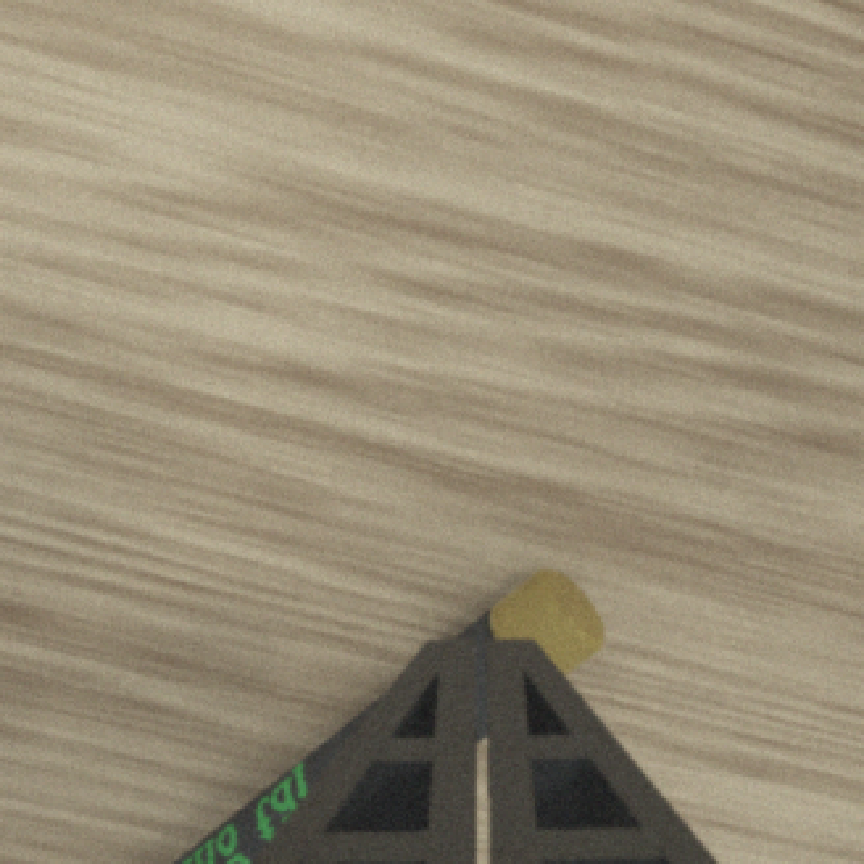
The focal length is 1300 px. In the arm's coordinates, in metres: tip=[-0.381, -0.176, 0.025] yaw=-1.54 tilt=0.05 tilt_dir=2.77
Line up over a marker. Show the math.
Marker: pixel (241, 838)
Where the gripper would land: (489, 395)
Error right in the image ≈ -0.033 m
Error up in the image ≈ -0.061 m
Image right, in the arm's axes = (cos(yaw), sin(yaw)) = (cos(-1.54), sin(-1.54)) = (0.031, -1.000)
Image up, in the arm's axes = (-sin(yaw), cos(yaw)) = (1.000, 0.031)
Move = error right * image right + error up * image up = -0.033 * (0.031, -1.000) + (-0.061) * (1.000, 0.031) = (-0.062, 0.031) m
Target = tip + move = (-0.381, -0.176) + (-0.062, 0.031) = (-0.443, -0.145) m
Length of the move = sqrt((-0.062)^2 + 0.031^2) = 0.069 m
Lined up to begin with (within 0.02 m)? 0.069 >= 0.02, so no
